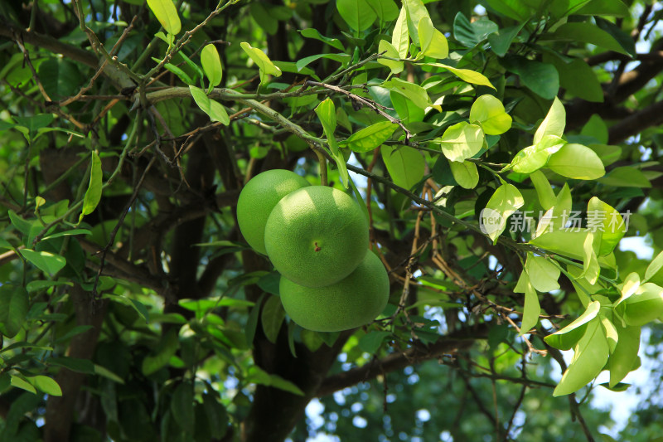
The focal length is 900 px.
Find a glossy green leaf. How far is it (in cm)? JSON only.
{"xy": [329, 130], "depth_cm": 96.2}
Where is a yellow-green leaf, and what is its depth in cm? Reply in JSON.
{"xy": [585, 360], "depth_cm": 91.0}
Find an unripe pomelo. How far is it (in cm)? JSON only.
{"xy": [339, 298], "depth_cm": 107.0}
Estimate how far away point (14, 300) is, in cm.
128.9
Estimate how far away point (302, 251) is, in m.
1.001
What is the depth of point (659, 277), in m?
0.971
